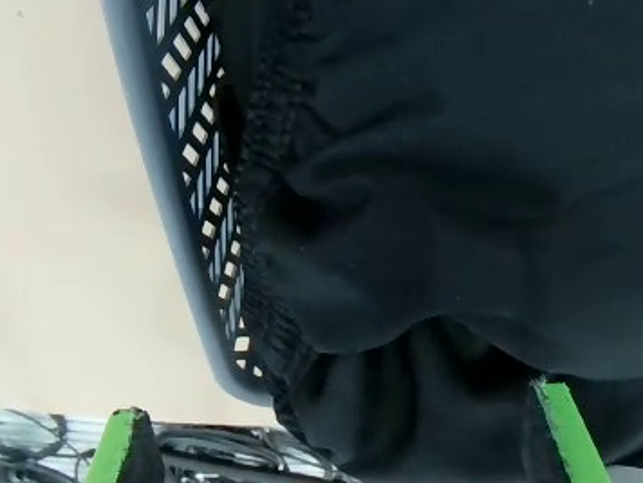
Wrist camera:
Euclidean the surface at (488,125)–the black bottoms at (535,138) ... 0.012 m
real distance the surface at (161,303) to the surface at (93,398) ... 0.171 m
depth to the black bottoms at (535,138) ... 0.149 m
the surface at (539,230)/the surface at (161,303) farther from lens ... The surface at (161,303)
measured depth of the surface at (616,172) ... 0.149 m
